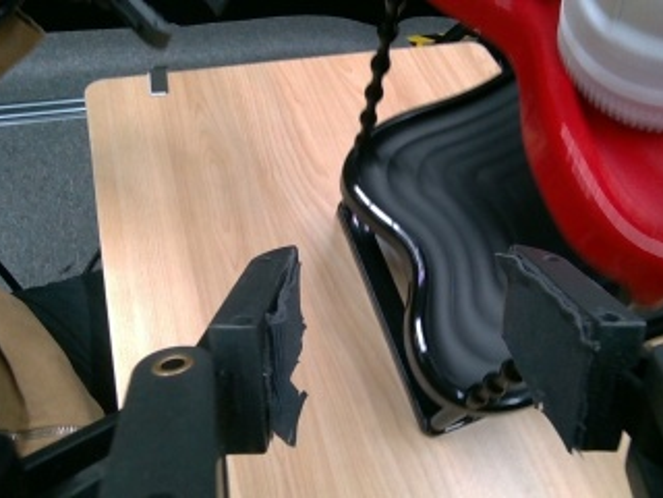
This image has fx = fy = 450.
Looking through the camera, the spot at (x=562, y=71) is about 19 centimeters away.
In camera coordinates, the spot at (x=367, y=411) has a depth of 41 centimeters.
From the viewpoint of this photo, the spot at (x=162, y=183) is 52 centimeters away.
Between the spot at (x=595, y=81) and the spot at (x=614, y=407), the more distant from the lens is the spot at (x=595, y=81).
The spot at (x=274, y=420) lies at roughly 8 centimeters from the camera.
